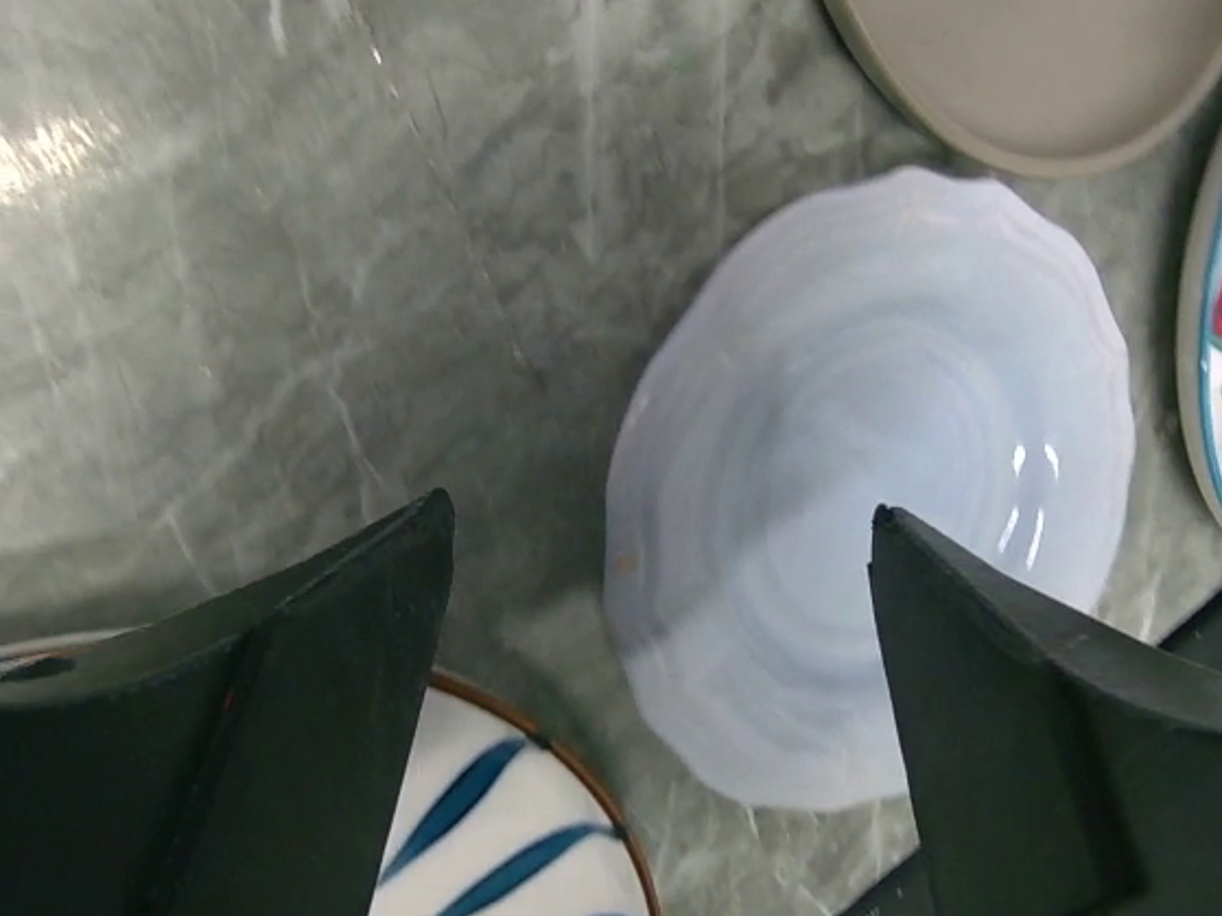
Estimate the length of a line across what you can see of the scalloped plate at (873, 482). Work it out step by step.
Actual size ≈ 14.6 cm
Edge pixels: (634, 696), (1089, 261)
Size in the image = √((1089 − 634)² + (696 − 261)²) = 629 px
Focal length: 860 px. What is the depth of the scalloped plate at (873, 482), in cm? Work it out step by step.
Distance from the camera = focal length × actual size / size in the image = 860 × 14.6 / 629 = 20.0 cm
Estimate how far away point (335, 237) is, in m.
0.148
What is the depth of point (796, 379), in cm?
19.6
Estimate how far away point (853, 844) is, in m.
0.238
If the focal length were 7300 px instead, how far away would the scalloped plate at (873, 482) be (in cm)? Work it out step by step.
Distance from the camera = focal length × actual size / size in the image = 7300 × 14.6 / 629 = 169.4 cm
